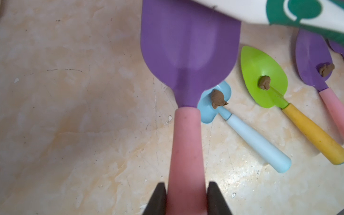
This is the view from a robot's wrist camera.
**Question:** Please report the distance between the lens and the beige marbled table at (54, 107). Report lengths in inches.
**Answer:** About 9.5in

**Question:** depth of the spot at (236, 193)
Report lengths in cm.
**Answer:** About 23.7cm

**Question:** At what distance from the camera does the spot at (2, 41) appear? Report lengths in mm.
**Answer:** About 249mm

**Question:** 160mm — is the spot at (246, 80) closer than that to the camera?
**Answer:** No

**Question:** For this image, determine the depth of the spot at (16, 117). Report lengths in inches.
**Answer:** About 9.4in

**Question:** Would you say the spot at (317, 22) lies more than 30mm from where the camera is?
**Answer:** Yes

